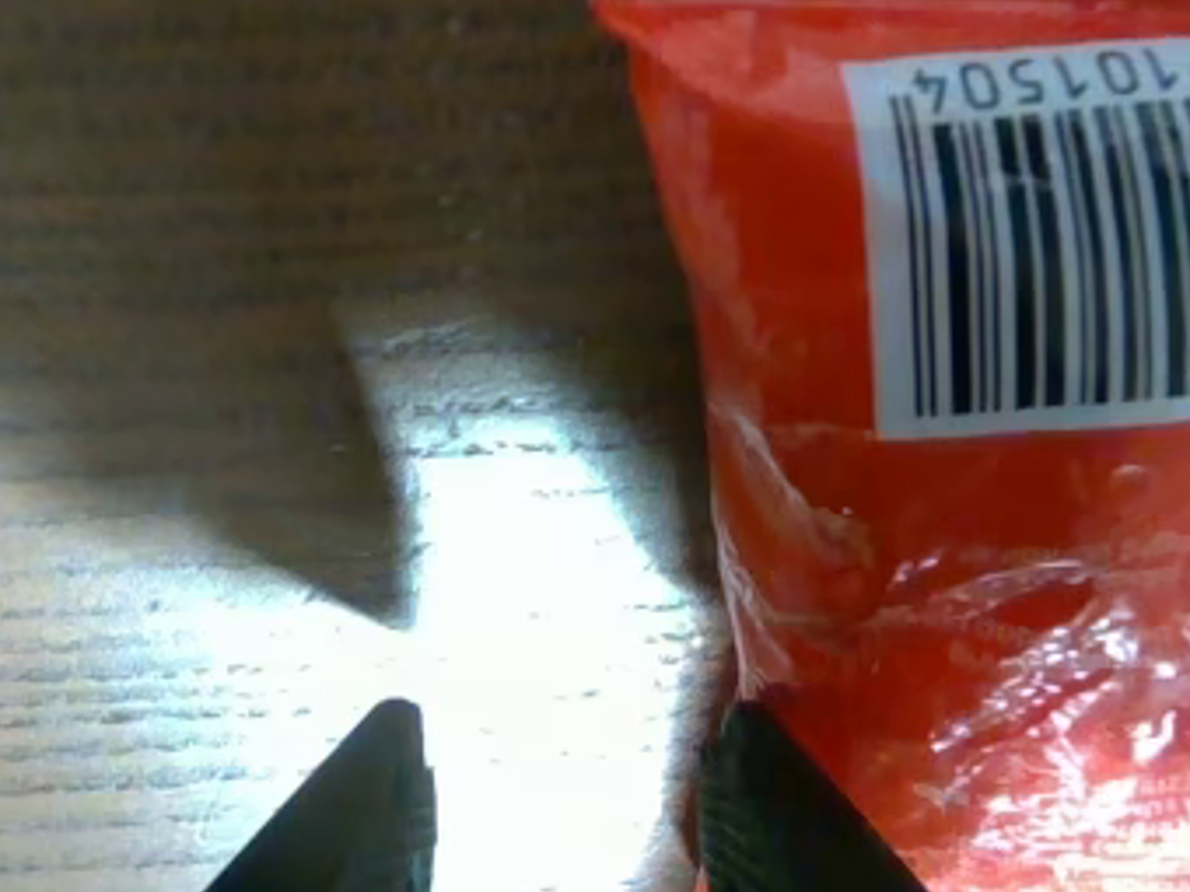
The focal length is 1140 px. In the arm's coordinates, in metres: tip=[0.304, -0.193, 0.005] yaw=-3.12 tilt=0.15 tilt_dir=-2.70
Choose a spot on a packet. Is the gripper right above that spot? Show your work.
Packet: at (1160, 152)
Where the gripper would land: (528, 653)
Gap right in the image ~ 0.038 m
Gap up in the image ~ 0.053 m
Image right, in the arm's axes = (cos(yaw), sin(yaw)) = (cos(-3.12), sin(-3.12)) = (-1.000, -0.022)
Image up, in the arm's axes = (-sin(yaw), cos(yaw)) = (0.022, -1.000)
Move = gap right * image right + gap up * image up = 0.038 * (-1.000, -0.022) + 0.053 * (0.022, -1.000) = (-0.037, -0.054) m
Target = tip + move = (0.304, -0.193) + (-0.037, -0.054) = (0.267, -0.247) m
Length of the move = sqrt((-0.037)**2 + (-0.054)**2) = 0.065 m
Lined up (within 0.02 m)? 0.065 >= 0.02, so no
